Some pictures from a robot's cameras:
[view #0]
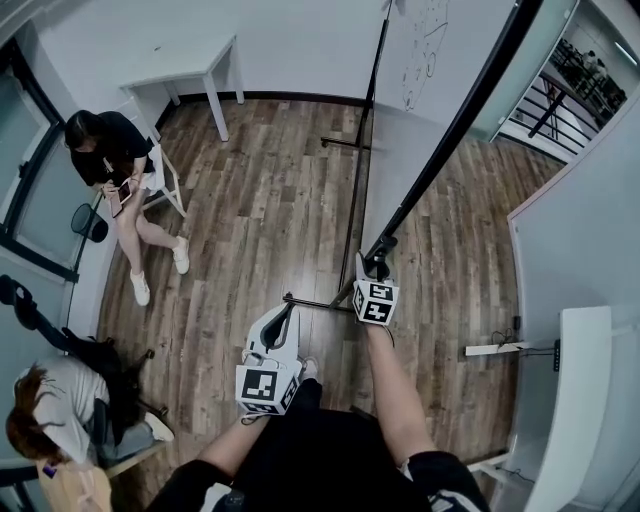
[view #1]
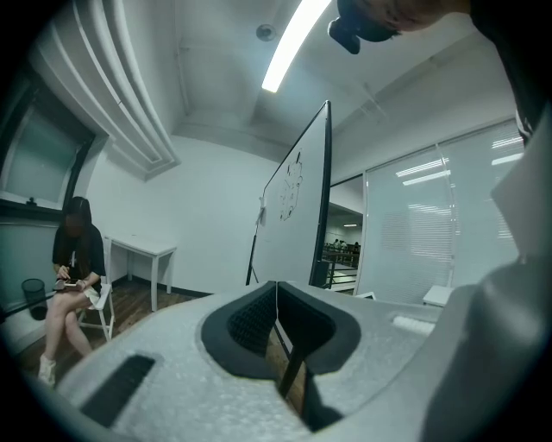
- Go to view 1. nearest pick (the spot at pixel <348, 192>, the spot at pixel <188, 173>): The spot at pixel <188, 173>
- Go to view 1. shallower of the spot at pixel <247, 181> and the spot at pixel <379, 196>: The spot at pixel <379, 196>
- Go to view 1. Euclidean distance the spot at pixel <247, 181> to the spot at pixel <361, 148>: 2.15 metres
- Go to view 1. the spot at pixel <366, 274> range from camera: 1.48 metres
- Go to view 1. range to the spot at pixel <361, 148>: 1.94 metres
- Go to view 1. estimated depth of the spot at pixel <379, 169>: 1.58 metres
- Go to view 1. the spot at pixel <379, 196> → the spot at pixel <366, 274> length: 1.09 metres
